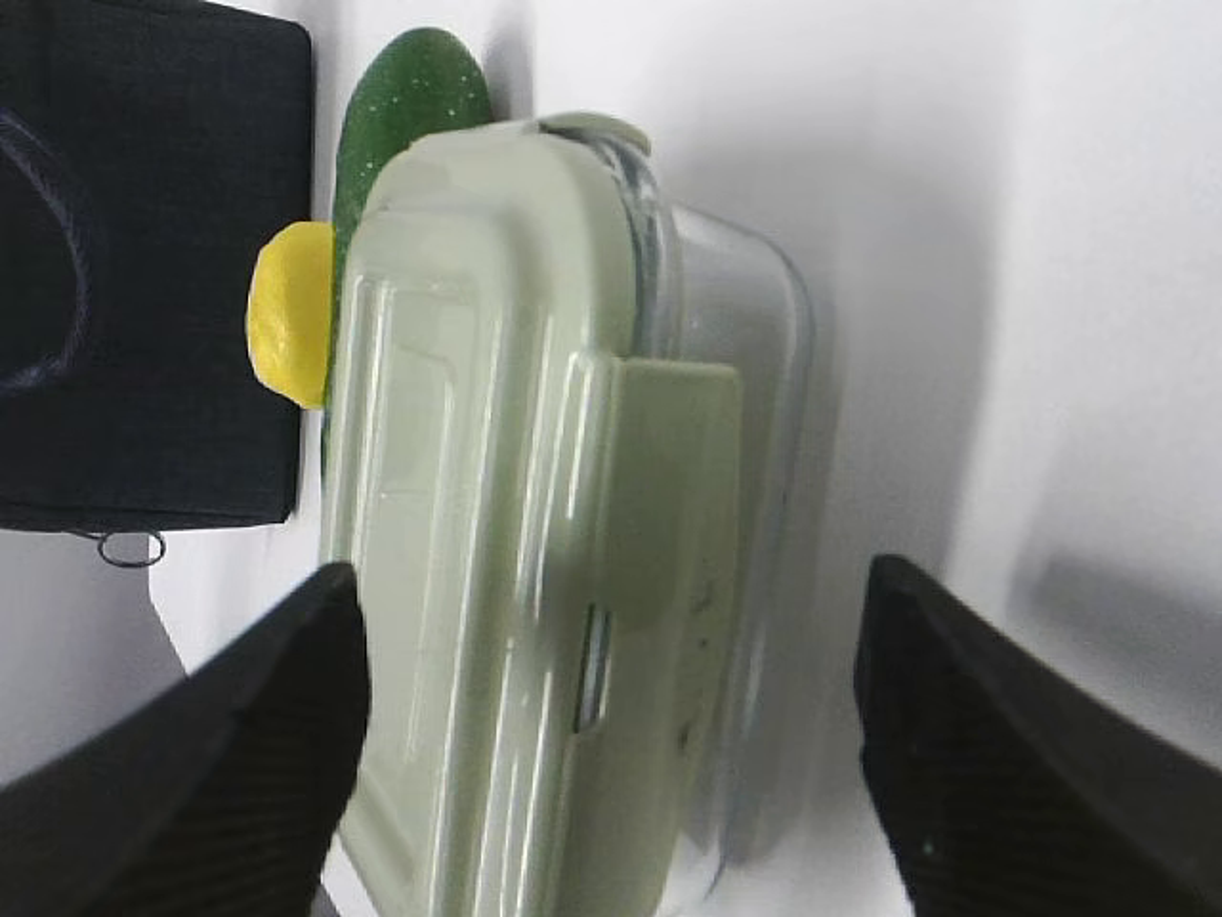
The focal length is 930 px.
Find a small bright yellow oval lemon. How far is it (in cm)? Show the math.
Position in the image: (291, 291)
Edge pixels: (285, 397), (293, 223)
Span in pixels = √((293 − 285)² + (397 − 223)²) = 174 px
Real span ≈ 6.2 cm
Distance = focal length × real span / span in pixels = 930 × 6.2 / 174 = 33.1 cm
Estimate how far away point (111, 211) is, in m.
0.373
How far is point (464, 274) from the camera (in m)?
0.140
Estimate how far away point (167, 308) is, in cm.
39.0
